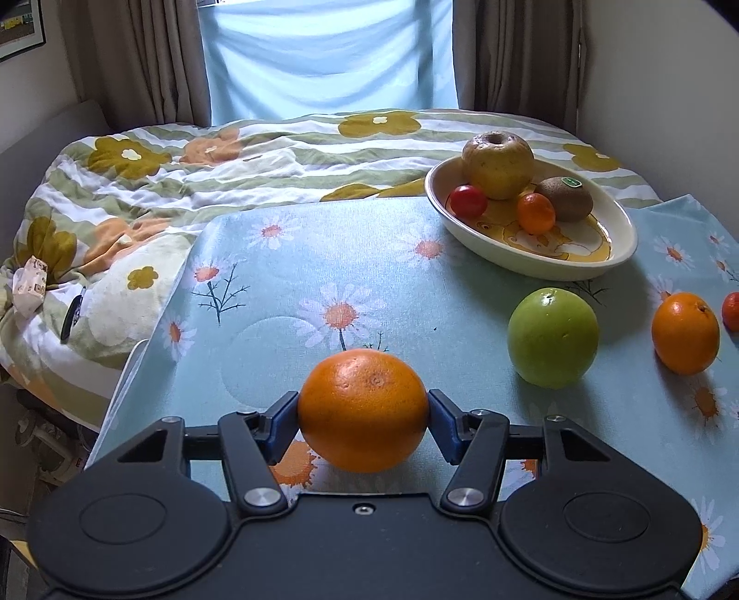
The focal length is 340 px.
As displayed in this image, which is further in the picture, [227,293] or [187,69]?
[187,69]

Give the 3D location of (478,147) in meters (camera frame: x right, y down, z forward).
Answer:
(0.104, -0.157, 0.272)

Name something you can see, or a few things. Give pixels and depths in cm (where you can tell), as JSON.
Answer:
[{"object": "fruit dish", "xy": [619, 252]}, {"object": "table", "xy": [379, 259], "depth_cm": 26.5}, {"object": "yellowish apple", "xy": [498, 164], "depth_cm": 26.4}]

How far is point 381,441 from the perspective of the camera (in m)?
0.121

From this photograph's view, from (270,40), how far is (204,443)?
5.329 feet

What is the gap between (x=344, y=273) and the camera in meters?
0.257

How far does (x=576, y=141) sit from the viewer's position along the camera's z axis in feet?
3.071

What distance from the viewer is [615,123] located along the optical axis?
87.6 centimetres

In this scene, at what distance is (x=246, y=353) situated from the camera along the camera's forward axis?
21.4cm

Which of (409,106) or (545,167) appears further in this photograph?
(409,106)

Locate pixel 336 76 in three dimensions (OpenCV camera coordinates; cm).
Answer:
(-12.2, -106.3, 122.9)

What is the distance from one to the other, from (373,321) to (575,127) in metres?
1.551

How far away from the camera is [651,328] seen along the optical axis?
197mm

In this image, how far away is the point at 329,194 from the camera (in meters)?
0.718

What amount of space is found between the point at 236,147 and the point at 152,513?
115.9cm

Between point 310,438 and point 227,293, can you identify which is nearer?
point 310,438

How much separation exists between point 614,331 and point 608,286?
0.164 ft

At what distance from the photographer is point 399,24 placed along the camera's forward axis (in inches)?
41.66
